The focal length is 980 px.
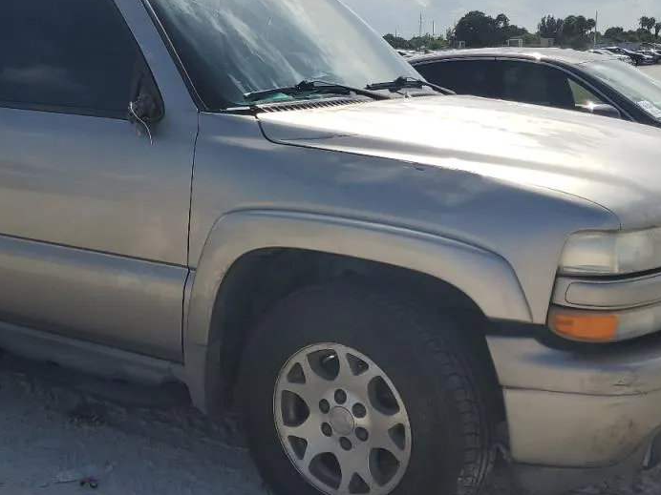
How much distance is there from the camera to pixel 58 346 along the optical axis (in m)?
3.73

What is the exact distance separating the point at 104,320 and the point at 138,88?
88cm

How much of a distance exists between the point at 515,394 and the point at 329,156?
93cm

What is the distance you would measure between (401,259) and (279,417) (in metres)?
0.75

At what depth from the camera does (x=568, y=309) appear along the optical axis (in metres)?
2.87

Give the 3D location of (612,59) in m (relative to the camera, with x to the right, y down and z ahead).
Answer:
(2.24, -1.51, 8.06)

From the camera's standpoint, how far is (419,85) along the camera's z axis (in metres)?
4.35

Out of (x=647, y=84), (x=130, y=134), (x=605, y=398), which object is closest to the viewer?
(x=605, y=398)

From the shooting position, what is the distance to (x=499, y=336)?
115 inches

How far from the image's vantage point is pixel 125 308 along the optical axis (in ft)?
11.6

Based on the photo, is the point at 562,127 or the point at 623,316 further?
the point at 562,127

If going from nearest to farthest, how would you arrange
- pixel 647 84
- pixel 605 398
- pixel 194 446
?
pixel 605 398, pixel 194 446, pixel 647 84

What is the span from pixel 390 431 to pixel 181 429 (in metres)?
1.39

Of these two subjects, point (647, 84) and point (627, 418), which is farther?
point (647, 84)

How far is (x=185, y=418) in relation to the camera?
437 centimetres

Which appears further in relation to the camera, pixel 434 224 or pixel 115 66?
pixel 115 66

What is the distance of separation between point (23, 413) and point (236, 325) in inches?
60.0

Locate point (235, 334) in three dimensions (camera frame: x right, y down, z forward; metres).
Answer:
(-0.34, 0.31, 3.47)

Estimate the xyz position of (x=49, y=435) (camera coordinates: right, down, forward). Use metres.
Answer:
(-1.22, 0.82, 4.17)

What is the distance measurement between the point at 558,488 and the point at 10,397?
2.71 m

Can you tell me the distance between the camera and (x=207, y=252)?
3.31 meters

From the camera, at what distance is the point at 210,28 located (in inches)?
144

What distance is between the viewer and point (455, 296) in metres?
3.05
